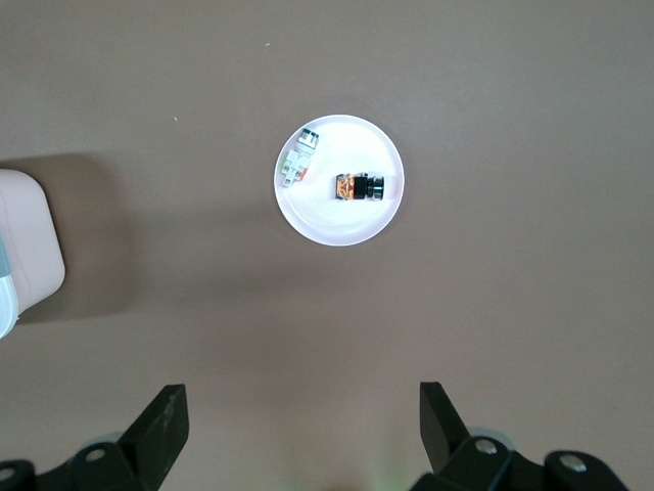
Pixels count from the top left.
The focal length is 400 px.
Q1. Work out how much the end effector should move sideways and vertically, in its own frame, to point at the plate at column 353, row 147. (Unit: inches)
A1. 1.9 in to the right, 6.0 in up

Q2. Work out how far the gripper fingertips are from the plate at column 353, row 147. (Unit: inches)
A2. 17.6 in

